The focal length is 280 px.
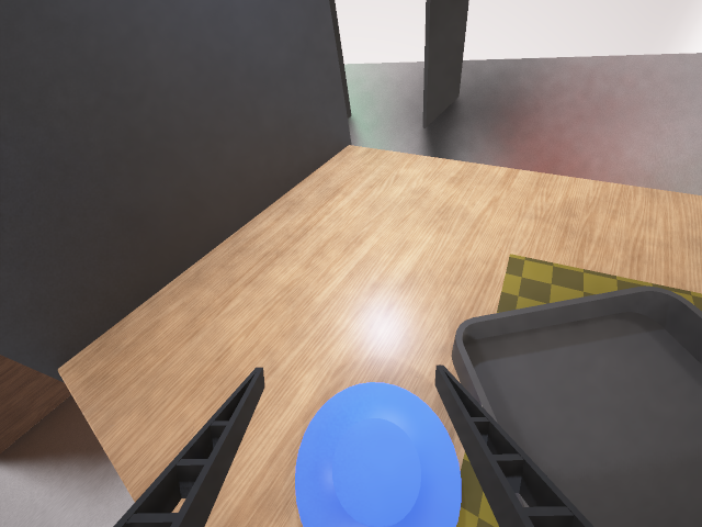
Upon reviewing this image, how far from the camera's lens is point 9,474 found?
1.030 metres

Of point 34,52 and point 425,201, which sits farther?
point 425,201

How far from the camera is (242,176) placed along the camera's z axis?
55.5cm

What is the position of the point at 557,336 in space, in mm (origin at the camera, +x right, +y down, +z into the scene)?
(241, 85, 327)

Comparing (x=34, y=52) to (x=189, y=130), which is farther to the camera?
(x=189, y=130)

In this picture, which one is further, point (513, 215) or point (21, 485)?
point (21, 485)

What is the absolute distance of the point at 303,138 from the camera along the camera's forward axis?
0.649 meters

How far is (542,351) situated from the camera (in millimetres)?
318

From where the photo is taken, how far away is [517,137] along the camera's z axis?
2.161 metres

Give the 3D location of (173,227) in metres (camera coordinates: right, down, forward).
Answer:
(-0.303, -0.061, 0.480)

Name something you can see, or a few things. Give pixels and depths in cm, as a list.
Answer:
- plate [377,462]: 27.0 cm
- tray [599,399]: 27.9 cm

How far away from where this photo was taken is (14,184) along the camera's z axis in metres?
0.323

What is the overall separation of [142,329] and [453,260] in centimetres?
49.7

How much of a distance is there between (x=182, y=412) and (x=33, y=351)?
24.2cm

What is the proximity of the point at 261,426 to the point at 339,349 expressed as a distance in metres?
0.121

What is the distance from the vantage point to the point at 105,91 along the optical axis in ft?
1.177

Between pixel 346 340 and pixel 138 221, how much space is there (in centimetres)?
36.8

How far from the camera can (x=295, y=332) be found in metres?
0.392
